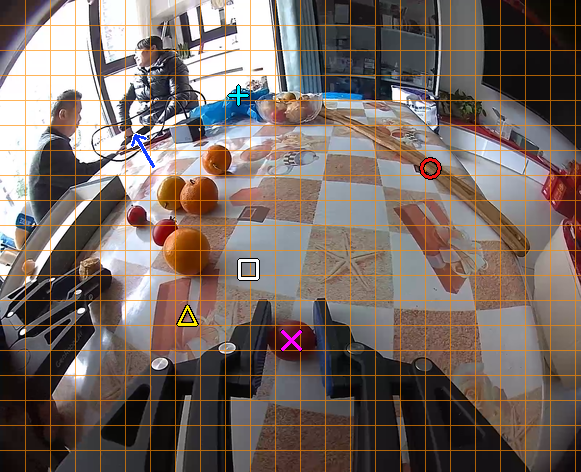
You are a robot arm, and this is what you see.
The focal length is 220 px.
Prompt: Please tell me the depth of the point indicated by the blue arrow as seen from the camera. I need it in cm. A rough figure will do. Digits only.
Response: 112

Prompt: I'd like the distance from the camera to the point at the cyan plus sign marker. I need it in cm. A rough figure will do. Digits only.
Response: 39

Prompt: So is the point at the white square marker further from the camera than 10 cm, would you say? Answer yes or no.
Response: Yes

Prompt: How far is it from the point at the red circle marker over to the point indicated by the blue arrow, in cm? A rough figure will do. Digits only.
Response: 168

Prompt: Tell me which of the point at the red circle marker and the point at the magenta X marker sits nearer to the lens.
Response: point at the magenta X marker

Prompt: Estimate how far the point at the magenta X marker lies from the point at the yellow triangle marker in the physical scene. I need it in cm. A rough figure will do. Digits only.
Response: 8

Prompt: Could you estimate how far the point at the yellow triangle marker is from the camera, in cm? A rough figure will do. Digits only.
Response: 13

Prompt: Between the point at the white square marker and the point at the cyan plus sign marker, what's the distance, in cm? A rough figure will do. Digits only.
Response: 42

